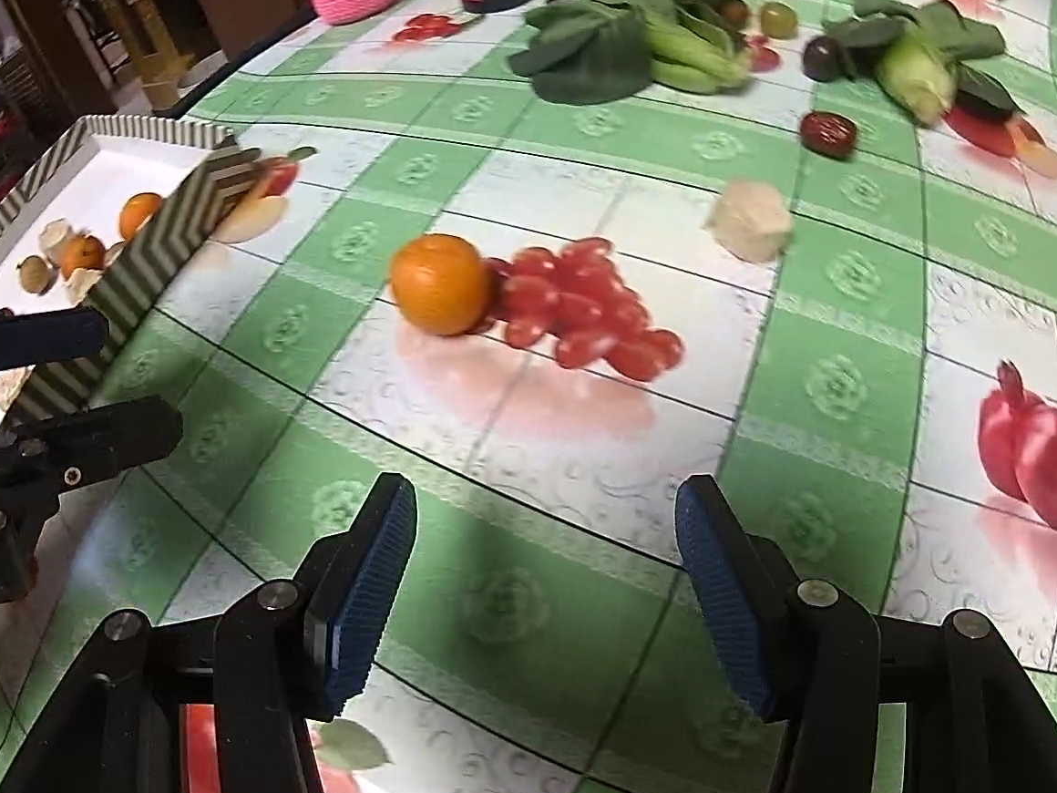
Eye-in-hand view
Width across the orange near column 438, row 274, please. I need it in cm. Roughly 3.1 centimetres.
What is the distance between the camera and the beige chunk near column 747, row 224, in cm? Maybe 17.9 centimetres.
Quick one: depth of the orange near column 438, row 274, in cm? Around 17.0 centimetres.
